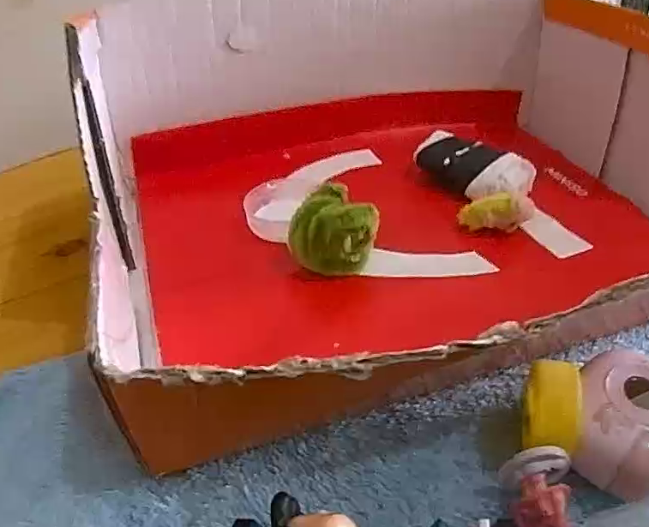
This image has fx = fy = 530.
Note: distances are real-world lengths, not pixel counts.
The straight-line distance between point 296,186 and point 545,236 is 0.130 meters.
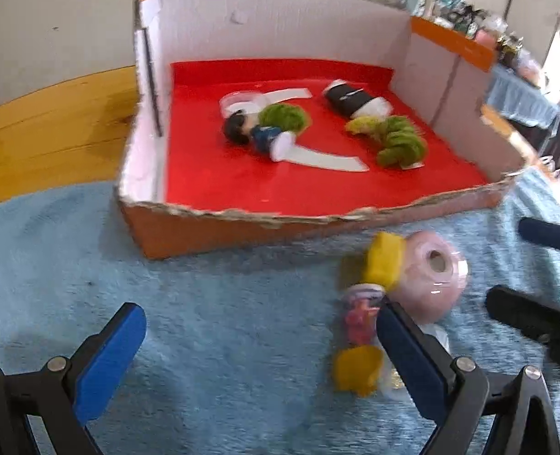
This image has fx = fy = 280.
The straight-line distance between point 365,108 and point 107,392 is 0.267 meters.
